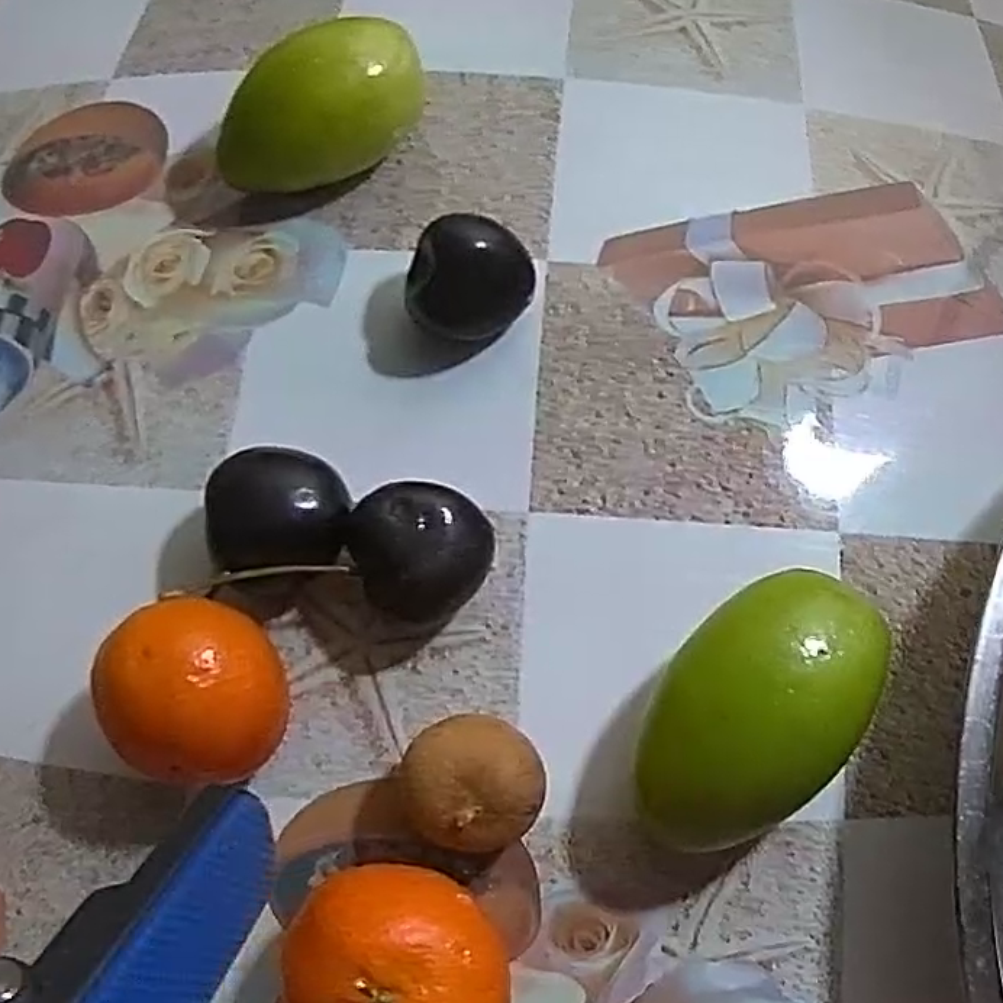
### The small brown fruit seen at 470,776, the large green fruit seen at 767,697: which is bigger in real life?
large green fruit

### For the large green fruit seen at 767,697 to end up at the orange seen at 187,684, does it shift right or left?
left

### which direction does the small brown fruit seen at 470,776 need to be dragged to reach the large green fruit seen at 767,697, right or left?
right

